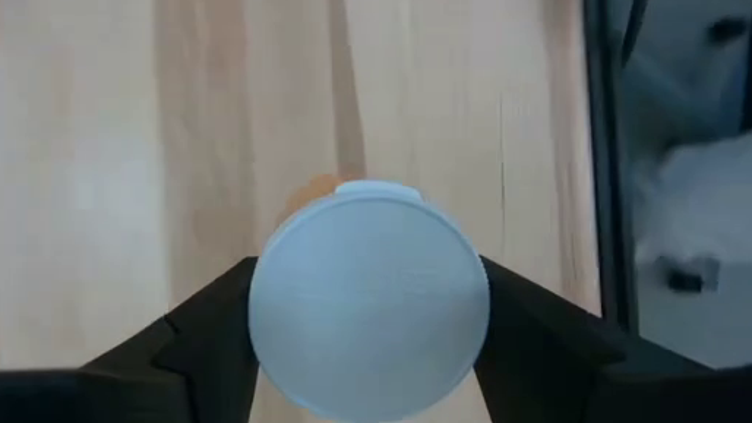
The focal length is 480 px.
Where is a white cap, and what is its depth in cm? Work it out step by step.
Position in the image: (372, 296)
Edges: (266, 374), (467, 240)
Size in the image = sqrt((467 - 266)^2 + (374 - 240)^2) = 242 px
Actual size ≈ 4.5 cm
Distance = focal length * actual size / size in the image = 480 * 4.5 / 242 = 8.9 cm
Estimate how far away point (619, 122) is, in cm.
25.8
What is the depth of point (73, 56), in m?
0.235
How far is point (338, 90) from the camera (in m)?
0.246
